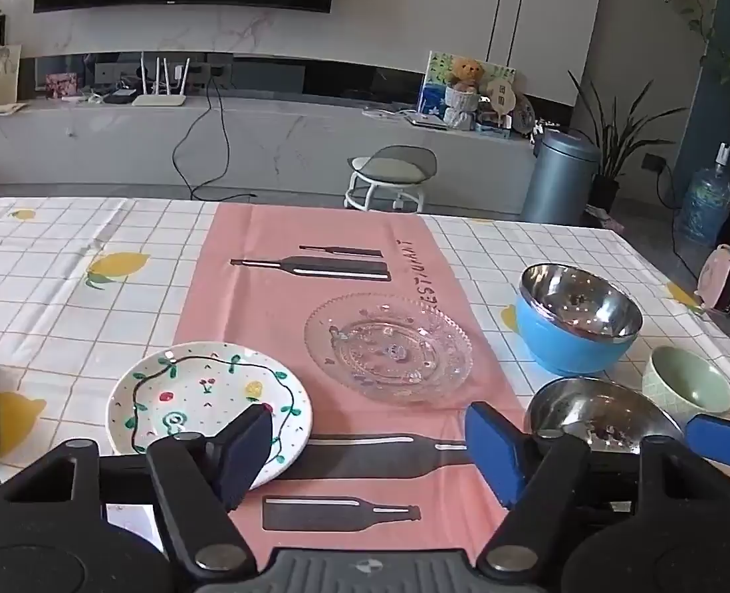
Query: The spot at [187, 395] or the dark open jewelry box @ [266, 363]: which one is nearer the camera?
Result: no dark open jewelry box in this image
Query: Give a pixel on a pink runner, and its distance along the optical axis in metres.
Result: [325, 264], 0.57 metres
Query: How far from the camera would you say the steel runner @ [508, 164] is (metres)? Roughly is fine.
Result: steel runner not visible
